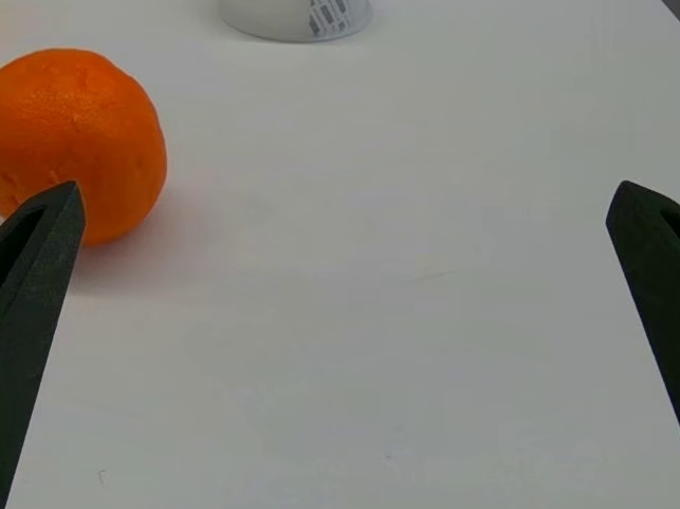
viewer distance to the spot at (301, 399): 260 mm
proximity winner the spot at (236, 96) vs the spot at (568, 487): the spot at (568, 487)
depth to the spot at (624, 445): 265 mm
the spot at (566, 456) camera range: 258 mm
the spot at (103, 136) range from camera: 255 mm
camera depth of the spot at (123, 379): 253 mm
